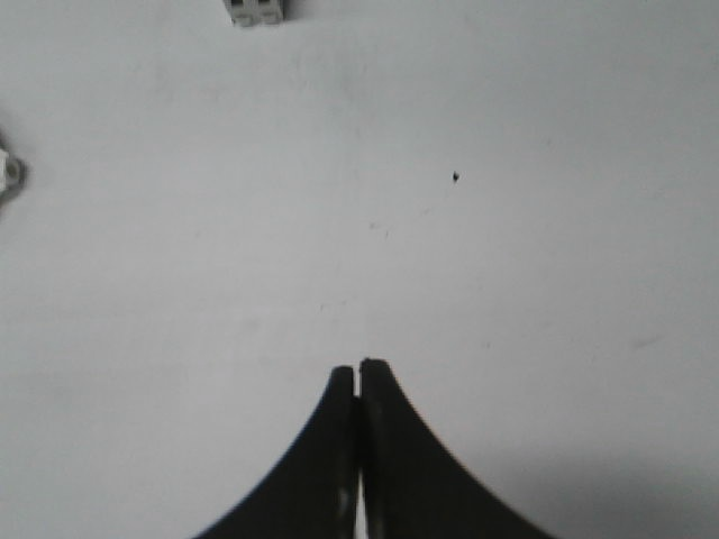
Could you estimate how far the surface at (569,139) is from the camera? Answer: about 333mm
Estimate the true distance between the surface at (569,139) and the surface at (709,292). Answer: about 114mm
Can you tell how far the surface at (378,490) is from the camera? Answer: about 79mm
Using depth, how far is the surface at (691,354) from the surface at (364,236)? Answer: about 185mm
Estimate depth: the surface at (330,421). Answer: about 89mm
